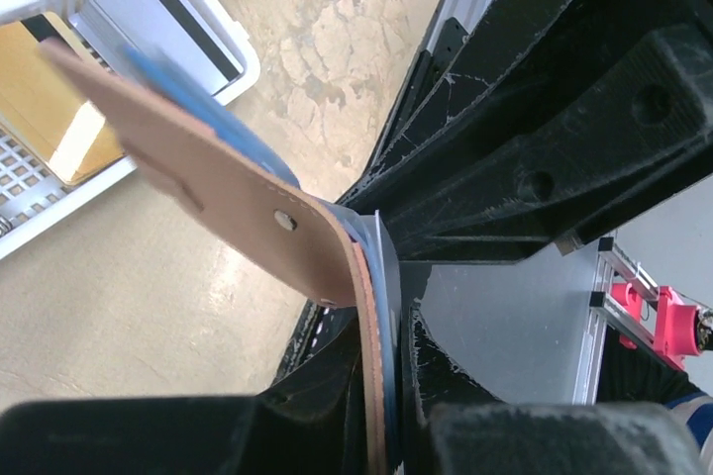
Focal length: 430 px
Input: am i left of the white tray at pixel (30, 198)
(Y/N)
Output: N
Input: Is the gripper going to be short of the white tray even after moving 9 cm in the direction it points? (Y/N)
Output: Y
